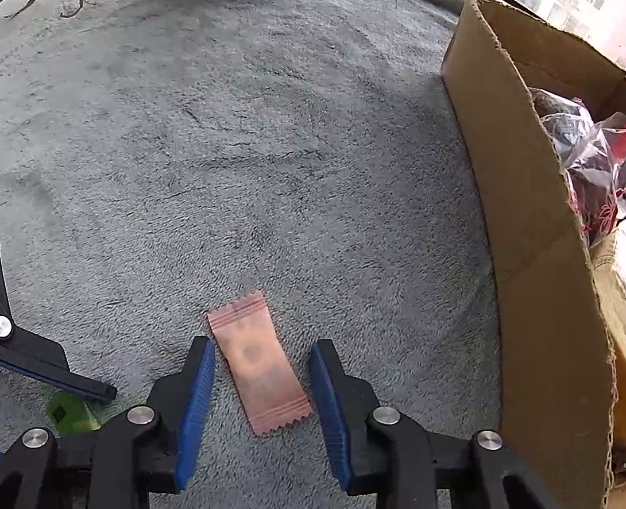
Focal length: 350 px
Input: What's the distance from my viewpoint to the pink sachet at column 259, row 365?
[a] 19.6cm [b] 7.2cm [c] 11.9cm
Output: [c] 11.9cm
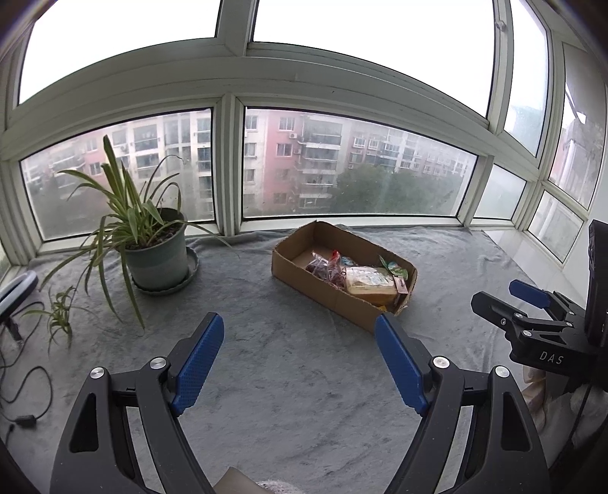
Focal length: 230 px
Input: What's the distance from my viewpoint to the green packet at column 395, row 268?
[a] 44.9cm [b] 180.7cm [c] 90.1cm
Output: [a] 44.9cm
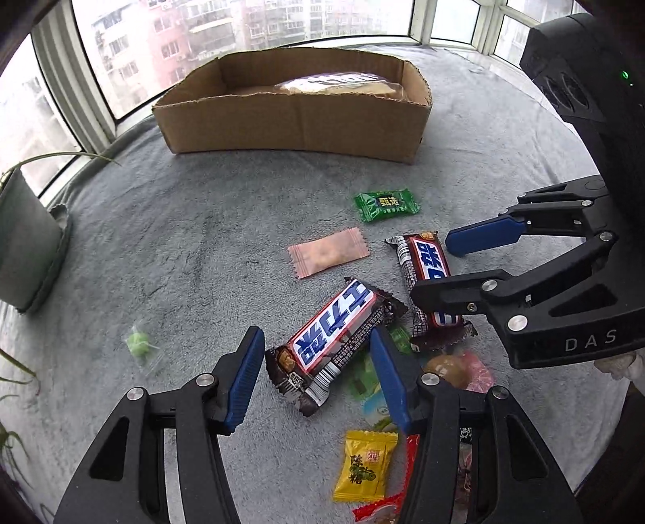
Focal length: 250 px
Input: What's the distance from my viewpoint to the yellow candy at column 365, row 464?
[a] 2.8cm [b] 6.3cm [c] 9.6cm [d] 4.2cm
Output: [c] 9.6cm
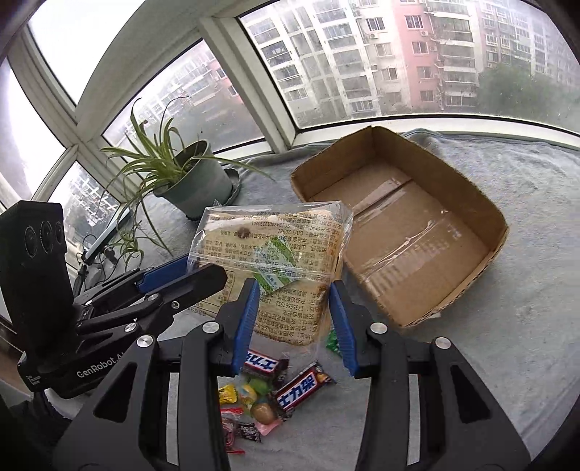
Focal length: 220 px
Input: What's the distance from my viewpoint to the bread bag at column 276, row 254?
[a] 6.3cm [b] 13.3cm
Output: [b] 13.3cm
